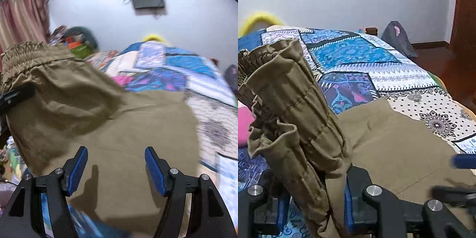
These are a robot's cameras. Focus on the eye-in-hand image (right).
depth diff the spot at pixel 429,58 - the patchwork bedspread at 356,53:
138 cm
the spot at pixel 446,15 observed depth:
209 cm
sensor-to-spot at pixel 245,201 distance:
7 cm
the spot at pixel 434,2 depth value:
190 cm
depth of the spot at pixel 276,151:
8 cm
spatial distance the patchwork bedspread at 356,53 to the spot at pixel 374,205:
64 cm
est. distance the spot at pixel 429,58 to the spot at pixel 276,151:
224 cm
